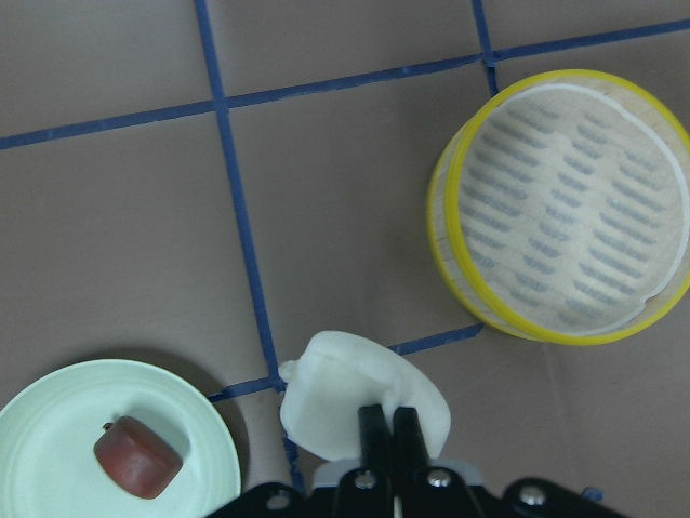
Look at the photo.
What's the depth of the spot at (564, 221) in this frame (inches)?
It's about 16.2 in away.
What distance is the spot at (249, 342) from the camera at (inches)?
It's 16.7 in away.
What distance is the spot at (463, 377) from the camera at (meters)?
It's about 0.442 m away.
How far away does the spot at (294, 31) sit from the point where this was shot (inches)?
Depth: 17.6 in.
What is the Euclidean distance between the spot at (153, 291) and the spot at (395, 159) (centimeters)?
My estimate is 23.8 cm.
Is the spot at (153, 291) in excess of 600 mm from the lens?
no
